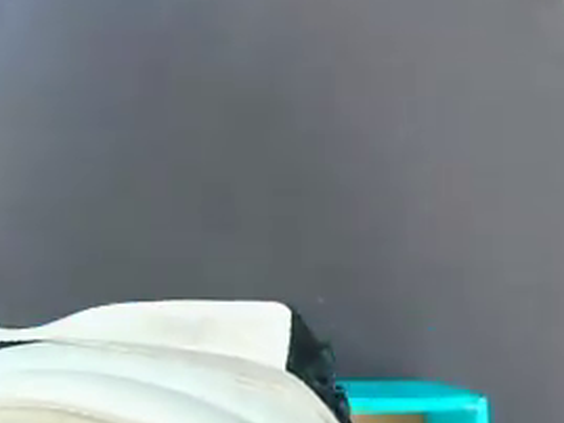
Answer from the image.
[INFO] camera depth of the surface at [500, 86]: 43.6 cm.
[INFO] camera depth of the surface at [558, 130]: 41.4 cm.
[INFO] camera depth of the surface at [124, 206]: 43.2 cm.
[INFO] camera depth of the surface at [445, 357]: 35.6 cm.
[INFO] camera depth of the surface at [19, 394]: 7.4 cm.
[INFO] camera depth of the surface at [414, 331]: 36.6 cm.
